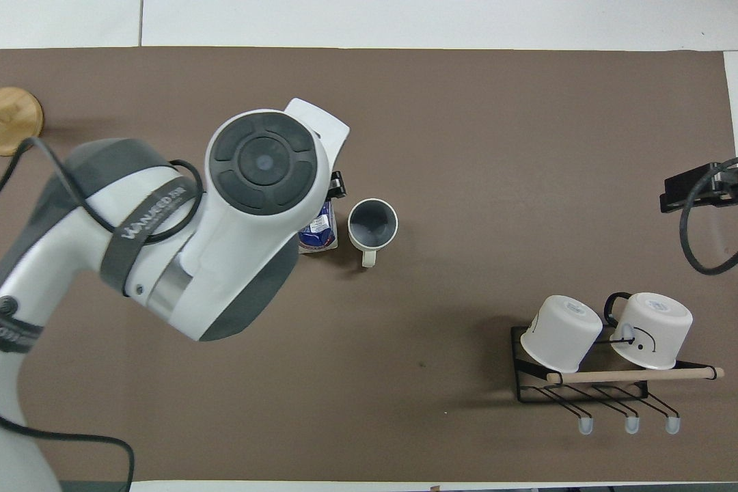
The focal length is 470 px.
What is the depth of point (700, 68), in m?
0.89
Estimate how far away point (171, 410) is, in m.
0.82
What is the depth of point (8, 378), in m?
0.32
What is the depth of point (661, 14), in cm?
91.3
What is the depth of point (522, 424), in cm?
82.0
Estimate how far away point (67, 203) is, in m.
0.31
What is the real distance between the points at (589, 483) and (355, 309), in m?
0.50
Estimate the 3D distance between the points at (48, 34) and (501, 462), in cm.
116.3
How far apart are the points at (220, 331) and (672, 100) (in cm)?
96.2
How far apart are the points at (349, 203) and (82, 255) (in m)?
0.58
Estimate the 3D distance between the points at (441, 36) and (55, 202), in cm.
80.8
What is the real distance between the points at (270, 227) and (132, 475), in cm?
71.7
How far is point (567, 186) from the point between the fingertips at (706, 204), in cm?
36.1
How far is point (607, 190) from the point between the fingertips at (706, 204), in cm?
37.1
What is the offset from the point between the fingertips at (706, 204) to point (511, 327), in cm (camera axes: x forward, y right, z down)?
32.4, -9.2, 19.2
